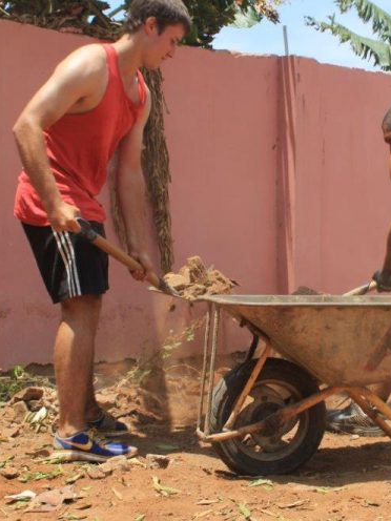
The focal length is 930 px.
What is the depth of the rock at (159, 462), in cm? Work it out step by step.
Endpoints: (145, 457), (170, 461)
Actual size ≈ 10.2 cm
Size in the image = √((170 - 145)² + (461 - 457)²) = 25 px
Depth = focal length · actual size / size in the image = 930 · 10.2 / 25 = 379.4 cm
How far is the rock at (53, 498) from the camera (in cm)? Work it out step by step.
Endpoints: (27, 509), (79, 495)
Actual size ≈ 18.9 cm
Size in the image = √((79 - 27)² + (509 - 495)²) = 54 px
Depth = focal length · actual size / size in the image = 930 · 18.9 / 54 = 325.5 cm
